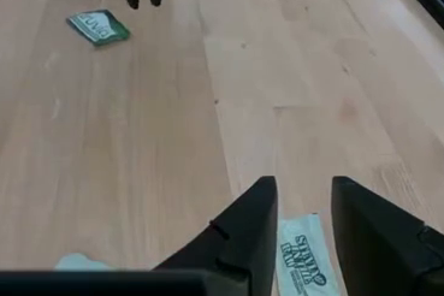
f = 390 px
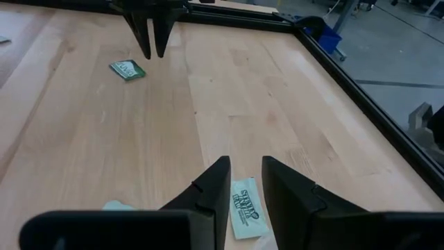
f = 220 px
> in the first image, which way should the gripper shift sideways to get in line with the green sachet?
left
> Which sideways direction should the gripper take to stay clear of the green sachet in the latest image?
right
